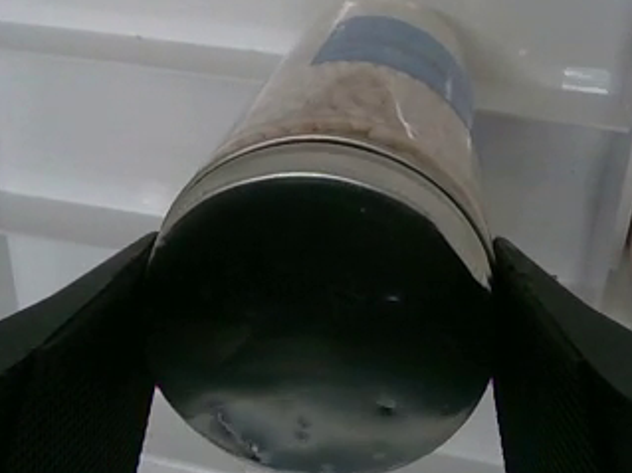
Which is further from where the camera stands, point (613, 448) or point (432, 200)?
point (432, 200)

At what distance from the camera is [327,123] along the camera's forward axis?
0.133 metres

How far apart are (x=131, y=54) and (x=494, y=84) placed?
143mm

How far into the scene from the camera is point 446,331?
0.393 ft

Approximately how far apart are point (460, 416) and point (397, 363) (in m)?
0.015

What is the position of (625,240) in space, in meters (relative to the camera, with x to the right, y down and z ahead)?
(0.104, 0.001, 0.256)

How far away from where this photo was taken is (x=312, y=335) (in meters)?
0.121

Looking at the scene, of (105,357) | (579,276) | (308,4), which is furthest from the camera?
(579,276)

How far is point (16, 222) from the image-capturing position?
0.366 meters

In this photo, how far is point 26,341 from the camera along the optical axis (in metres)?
0.097

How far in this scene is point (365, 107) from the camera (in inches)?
5.59

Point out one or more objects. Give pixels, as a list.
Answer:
- tray (282, 36)

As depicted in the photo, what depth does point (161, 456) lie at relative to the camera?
0.364m

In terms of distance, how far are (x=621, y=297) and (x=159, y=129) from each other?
0.643ft

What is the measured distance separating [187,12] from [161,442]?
19.6 centimetres

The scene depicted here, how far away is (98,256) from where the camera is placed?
36.6 centimetres

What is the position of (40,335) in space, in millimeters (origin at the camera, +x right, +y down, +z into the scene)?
(-34, 12, 99)
